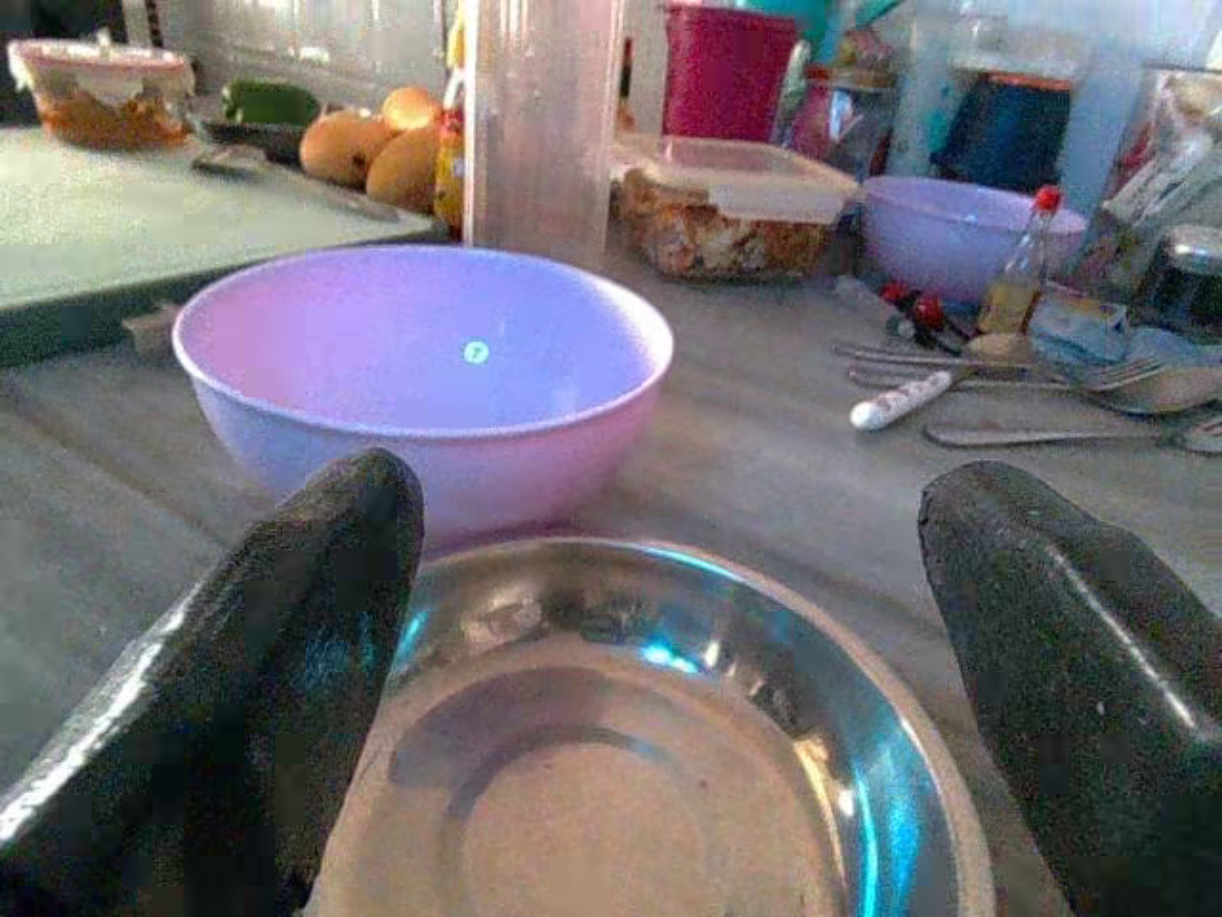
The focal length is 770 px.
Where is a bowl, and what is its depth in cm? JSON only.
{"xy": [503, 371], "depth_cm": 27.7}
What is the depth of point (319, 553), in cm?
6.9
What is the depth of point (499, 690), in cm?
17.6
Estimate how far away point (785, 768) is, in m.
0.16
